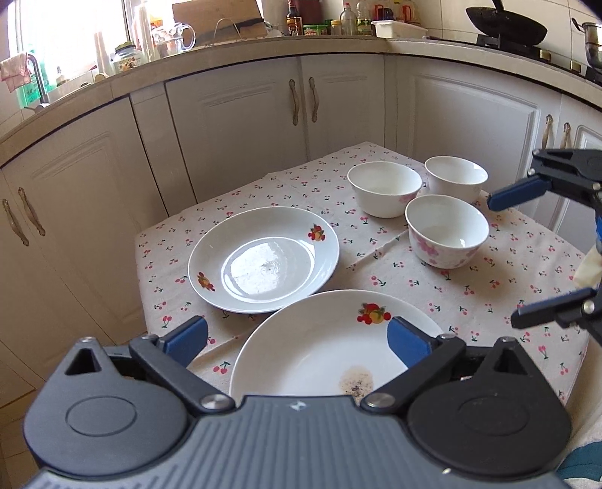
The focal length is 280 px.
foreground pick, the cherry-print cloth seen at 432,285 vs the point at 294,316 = The point at 294,316.
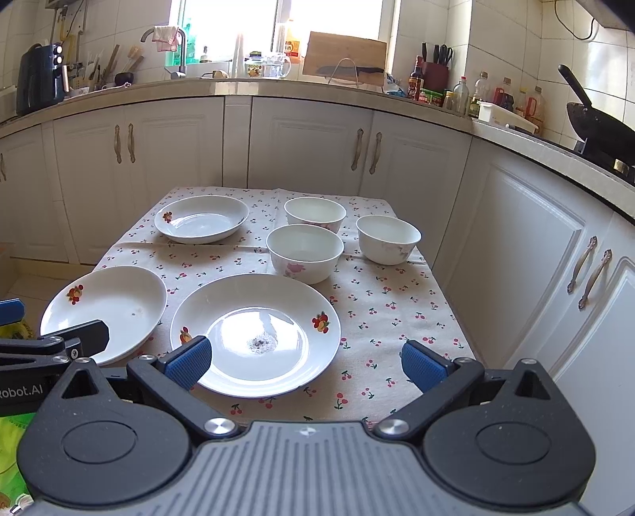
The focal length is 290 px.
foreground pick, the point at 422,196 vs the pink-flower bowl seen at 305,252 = The pink-flower bowl seen at 305,252.
